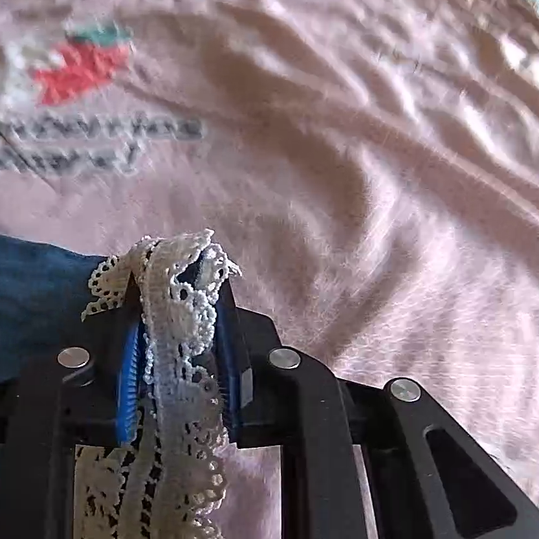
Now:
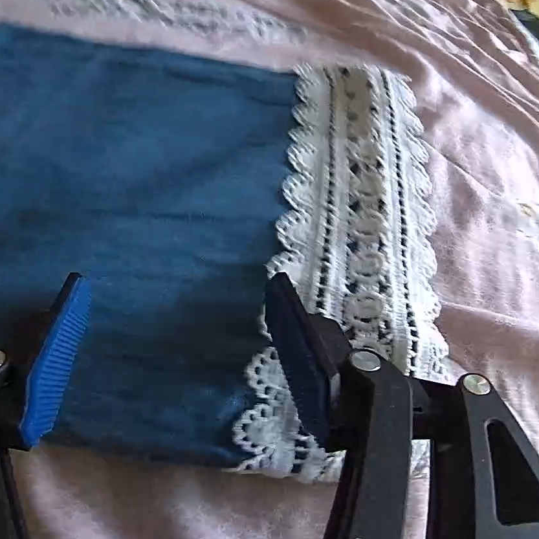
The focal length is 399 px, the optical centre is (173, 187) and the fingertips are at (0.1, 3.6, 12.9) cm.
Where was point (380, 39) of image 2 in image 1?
[302, 133]
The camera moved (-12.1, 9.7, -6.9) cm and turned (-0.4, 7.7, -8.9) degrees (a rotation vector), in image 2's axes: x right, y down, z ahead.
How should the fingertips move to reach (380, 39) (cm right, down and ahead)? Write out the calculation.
Same point in image 1: (302, 133)
Lens distortion: too large to triangulate
Estimated depth ≈ 27.5 cm
Right of the camera ≈ 16.7 cm
Down from the camera ≈ -11.9 cm
From the fingertips = (right, down, depth) − fingertips = (16.7, -11.9, 27.5) − (0.1, 3.6, 12.9) = (16.6, -15.5, 14.6) cm
Would closing now pinch that exact spot? no
